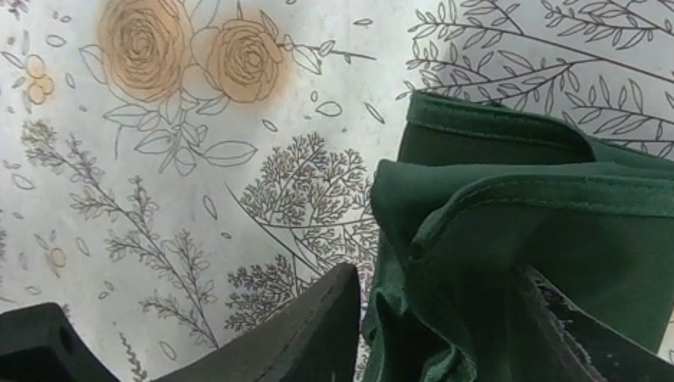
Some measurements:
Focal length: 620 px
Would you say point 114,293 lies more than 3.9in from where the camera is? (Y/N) Y.
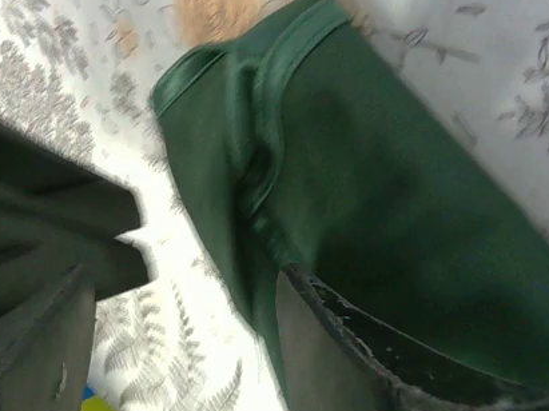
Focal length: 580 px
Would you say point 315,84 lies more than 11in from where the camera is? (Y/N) N.
